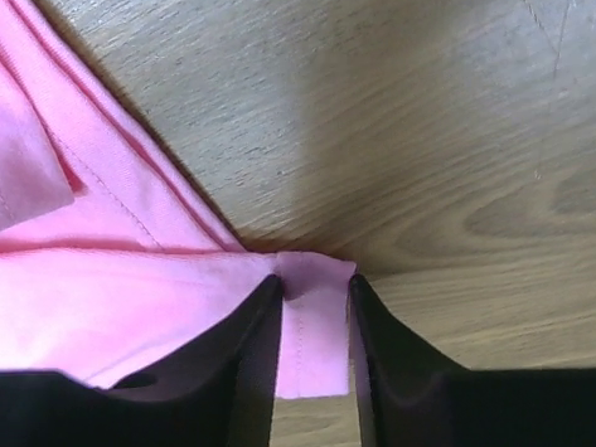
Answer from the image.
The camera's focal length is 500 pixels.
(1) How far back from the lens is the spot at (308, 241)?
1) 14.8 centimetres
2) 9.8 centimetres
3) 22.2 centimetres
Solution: 1
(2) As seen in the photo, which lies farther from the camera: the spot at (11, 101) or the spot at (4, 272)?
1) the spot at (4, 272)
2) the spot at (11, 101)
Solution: 1
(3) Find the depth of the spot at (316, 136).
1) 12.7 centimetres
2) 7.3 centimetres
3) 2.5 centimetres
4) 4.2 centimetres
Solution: 1
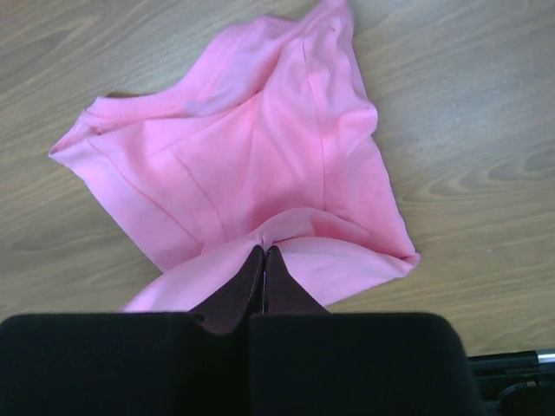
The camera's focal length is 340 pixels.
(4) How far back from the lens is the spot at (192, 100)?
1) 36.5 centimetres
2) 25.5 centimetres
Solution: 2
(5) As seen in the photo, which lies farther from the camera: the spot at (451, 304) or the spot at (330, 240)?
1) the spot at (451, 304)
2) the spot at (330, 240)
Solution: 1
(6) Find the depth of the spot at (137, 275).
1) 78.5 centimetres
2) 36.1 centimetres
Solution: 2
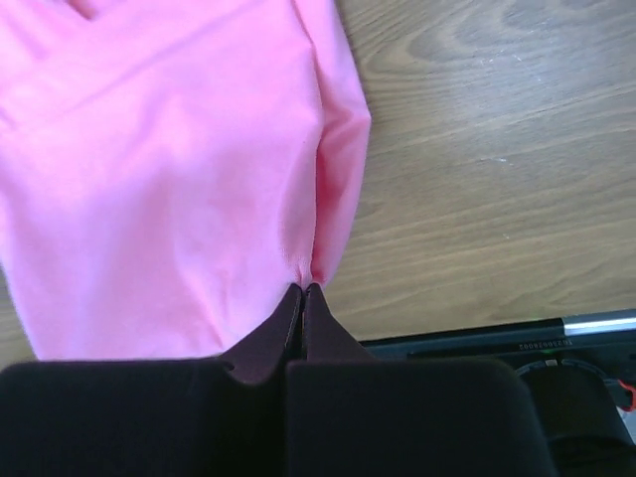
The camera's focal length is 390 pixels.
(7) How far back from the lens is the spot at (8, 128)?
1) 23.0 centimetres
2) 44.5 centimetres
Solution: 1
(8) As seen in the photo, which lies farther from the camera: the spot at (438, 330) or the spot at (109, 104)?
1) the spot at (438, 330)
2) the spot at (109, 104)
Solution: 1
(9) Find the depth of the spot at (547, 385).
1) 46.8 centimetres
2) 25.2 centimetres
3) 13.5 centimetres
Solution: 2
